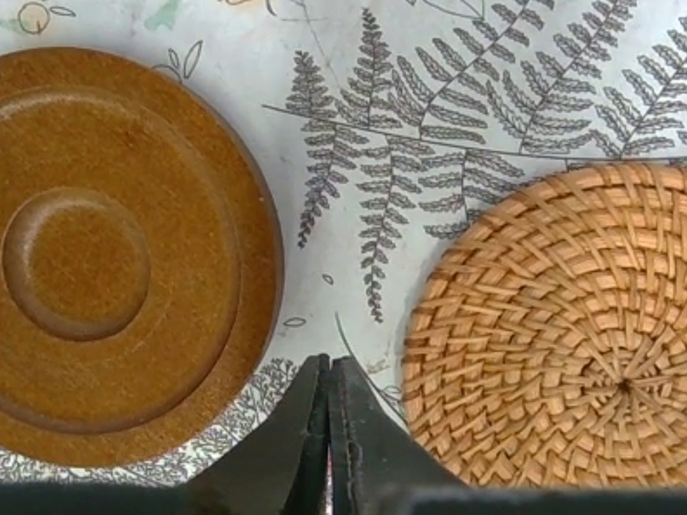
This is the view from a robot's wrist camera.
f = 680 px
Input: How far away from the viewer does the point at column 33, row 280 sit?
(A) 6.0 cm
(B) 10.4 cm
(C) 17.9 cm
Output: C
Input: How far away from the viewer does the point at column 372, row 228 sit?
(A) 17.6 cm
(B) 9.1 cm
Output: A
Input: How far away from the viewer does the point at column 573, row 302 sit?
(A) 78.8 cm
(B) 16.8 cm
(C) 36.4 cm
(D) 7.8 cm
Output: B
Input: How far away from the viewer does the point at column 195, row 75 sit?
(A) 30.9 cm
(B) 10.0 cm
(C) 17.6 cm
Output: C
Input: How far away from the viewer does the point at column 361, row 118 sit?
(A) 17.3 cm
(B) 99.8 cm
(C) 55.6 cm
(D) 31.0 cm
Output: A
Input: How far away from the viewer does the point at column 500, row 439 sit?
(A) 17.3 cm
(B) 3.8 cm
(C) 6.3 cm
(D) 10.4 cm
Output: A
